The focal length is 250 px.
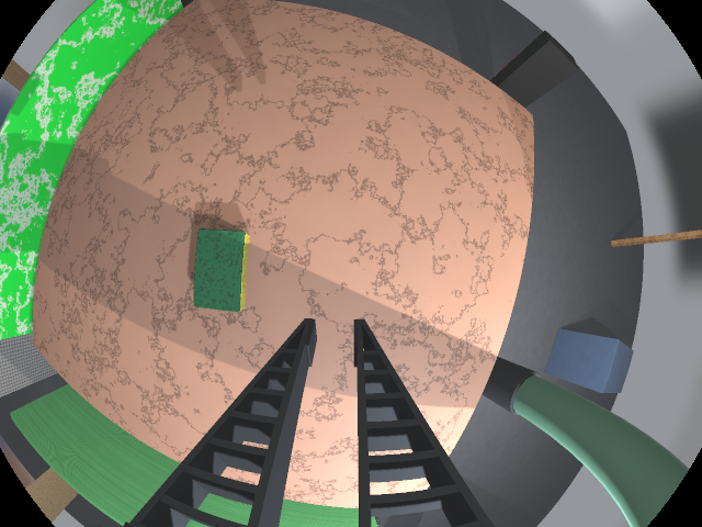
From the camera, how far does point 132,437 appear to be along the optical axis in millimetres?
316

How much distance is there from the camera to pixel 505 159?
354 mm

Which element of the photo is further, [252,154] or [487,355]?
[487,355]

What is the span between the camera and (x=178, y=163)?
10.34 inches

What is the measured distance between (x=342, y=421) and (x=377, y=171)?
1.115ft

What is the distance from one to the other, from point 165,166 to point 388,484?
1.994 ft

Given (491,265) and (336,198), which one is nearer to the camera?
(336,198)

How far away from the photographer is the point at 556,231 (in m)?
1.29

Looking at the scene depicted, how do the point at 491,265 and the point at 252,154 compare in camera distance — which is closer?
the point at 252,154

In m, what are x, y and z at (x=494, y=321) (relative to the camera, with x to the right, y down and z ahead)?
(0.225, 0.090, 0.335)

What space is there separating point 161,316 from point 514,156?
0.63 metres

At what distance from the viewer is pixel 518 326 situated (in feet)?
3.89

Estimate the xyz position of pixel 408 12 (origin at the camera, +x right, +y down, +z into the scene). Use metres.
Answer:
(0.454, -1.976, 1.182)

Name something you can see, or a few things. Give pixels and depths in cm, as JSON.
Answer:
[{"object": "sponge", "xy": [221, 269], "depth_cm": 24.5}]

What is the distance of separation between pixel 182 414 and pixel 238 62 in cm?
55.1

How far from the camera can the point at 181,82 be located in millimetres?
261

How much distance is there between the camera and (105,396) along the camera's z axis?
21.9 cm

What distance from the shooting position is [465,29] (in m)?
1.28
